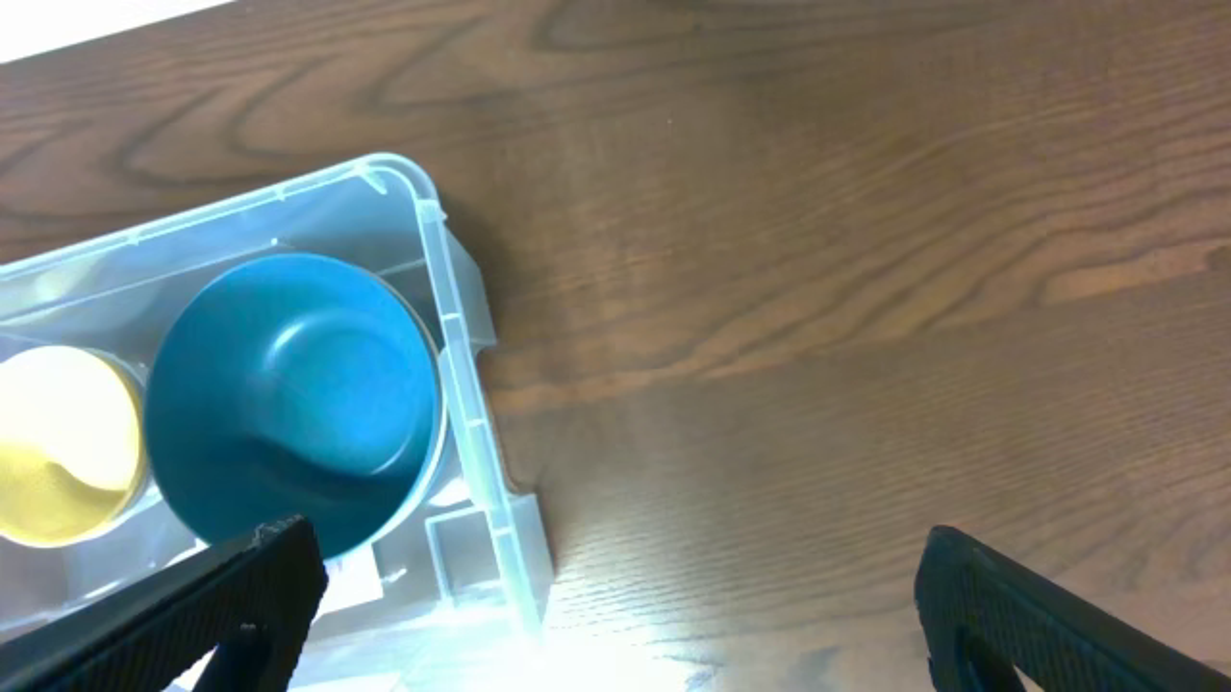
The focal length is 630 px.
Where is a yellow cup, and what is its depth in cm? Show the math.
Position in the image: (70, 402)
Edges: (74, 348), (74, 541)
Size in the image = 541 - 348 = 193 px
True size: about 11.5 cm
Distance = focal length * true size / size in the image = 630 * 11.5 / 193 = 37.5 cm
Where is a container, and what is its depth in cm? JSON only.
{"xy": [433, 604], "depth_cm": 41.2}
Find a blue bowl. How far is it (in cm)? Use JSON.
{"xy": [297, 406], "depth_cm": 39.5}
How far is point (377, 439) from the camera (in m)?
0.391
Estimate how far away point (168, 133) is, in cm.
46.0
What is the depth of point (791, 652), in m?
0.391
